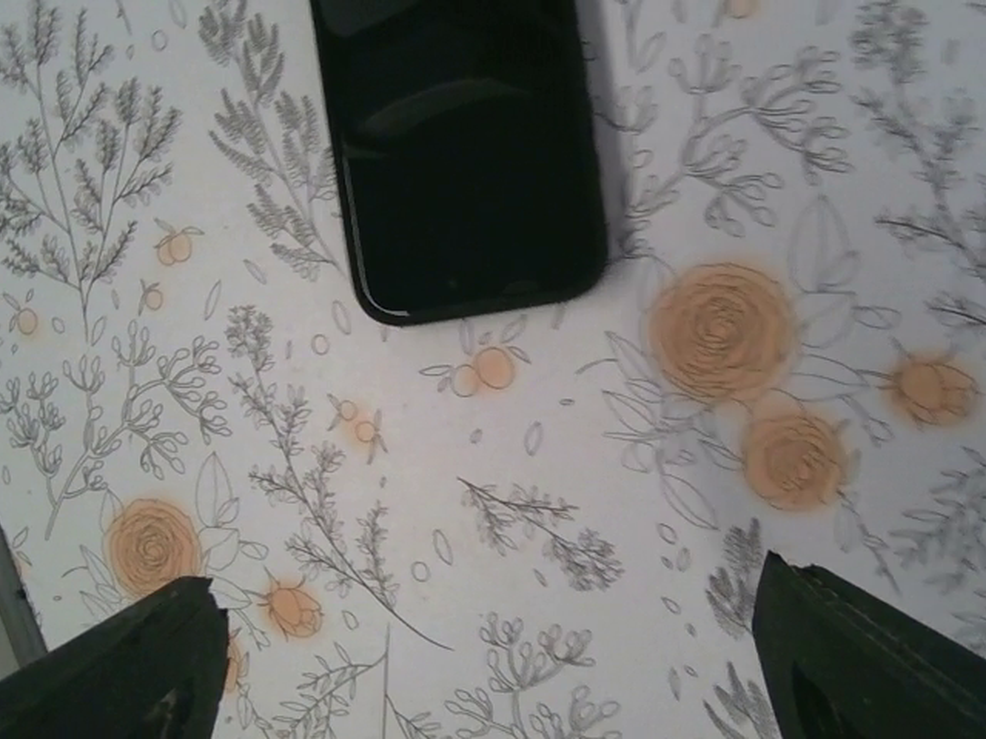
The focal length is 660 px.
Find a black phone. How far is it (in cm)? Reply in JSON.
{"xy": [456, 100], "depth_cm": 18.8}
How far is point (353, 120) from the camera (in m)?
0.195
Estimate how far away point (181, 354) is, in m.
0.225
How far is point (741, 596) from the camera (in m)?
0.188
